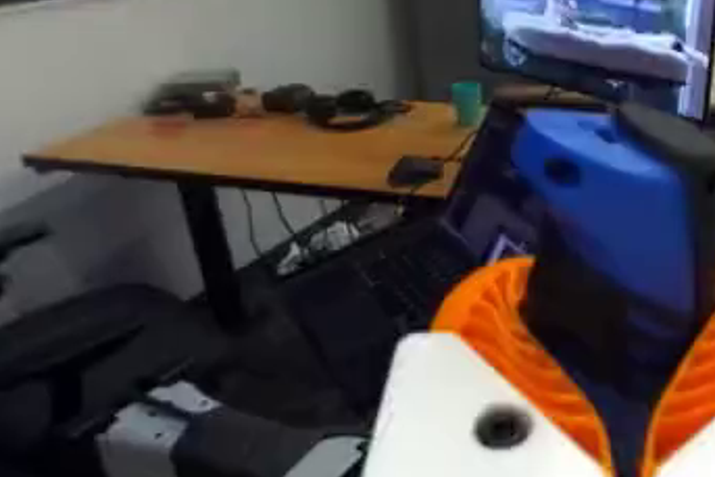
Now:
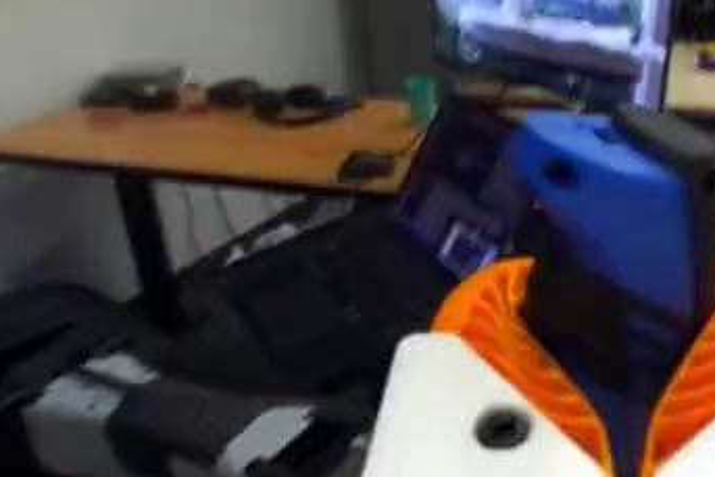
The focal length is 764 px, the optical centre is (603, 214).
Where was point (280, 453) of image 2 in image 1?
out of view
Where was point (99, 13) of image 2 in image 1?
[160, 24]
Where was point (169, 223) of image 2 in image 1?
[231, 225]
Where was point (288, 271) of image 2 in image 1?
[342, 281]
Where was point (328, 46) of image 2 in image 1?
[377, 51]
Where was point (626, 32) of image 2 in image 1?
[669, 37]
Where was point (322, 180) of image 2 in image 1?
[373, 185]
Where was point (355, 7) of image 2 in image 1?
[403, 9]
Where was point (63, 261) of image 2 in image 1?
[131, 263]
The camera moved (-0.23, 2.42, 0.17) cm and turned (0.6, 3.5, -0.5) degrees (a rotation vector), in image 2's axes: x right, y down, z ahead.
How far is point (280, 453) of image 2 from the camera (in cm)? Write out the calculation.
Same point in image 1: out of view, so can't triangulate
Depth ~ 42.8 cm
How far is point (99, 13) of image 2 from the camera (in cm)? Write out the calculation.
Same point in image 1: (160, 24)
Lens distortion: small
Without the rotation = (160, 24) rotated by (-0.6, -3.5, 0.5) degrees = (98, 21)
Shift in y = 21 - 13 = 8 px, too small to triangulate
Depth ~ 228.8 cm
